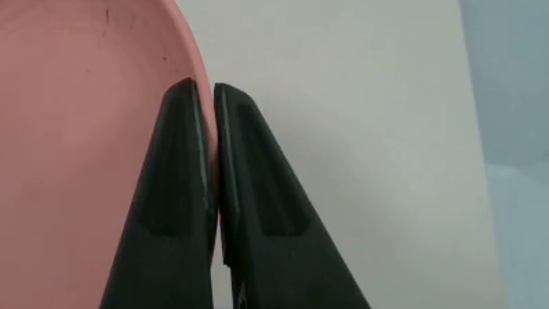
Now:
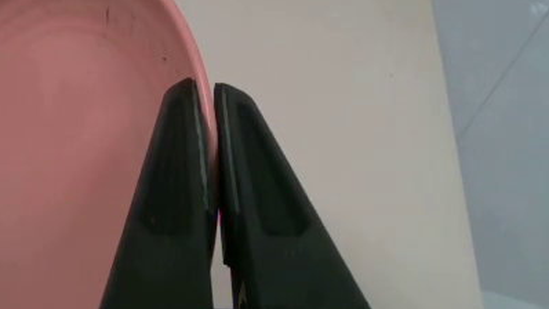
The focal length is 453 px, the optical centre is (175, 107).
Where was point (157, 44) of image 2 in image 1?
moved
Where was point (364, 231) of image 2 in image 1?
[337, 129]
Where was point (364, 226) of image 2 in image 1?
[337, 124]
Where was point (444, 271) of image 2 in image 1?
[433, 169]
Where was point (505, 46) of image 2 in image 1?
out of view
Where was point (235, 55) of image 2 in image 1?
out of view
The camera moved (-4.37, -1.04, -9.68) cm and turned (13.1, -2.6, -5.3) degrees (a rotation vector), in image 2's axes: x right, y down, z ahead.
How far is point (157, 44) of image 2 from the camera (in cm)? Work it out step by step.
Same point in image 1: it moved, so can't triangulate
Depth ≈ 13.7 cm
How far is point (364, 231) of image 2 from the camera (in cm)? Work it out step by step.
Same point in image 1: (337, 129)
Lens distortion: small
Corrected for the turn = (337, 129) rotated by (-13.1, 2.6, 5.3) degrees = (360, 254)
Parallax in y = 254 - 231 = 23 px
Pixels from centre = 254 - 107 = 147 px
Depth = (focal length × move down - pixels from centre × move ahead) / parallax = (453 × (-1.04) - 147 × (-9.68)) / 23 = (-471.12 - (-1422.96)) / 23 = 951.84 / 23 = 41.4 cm
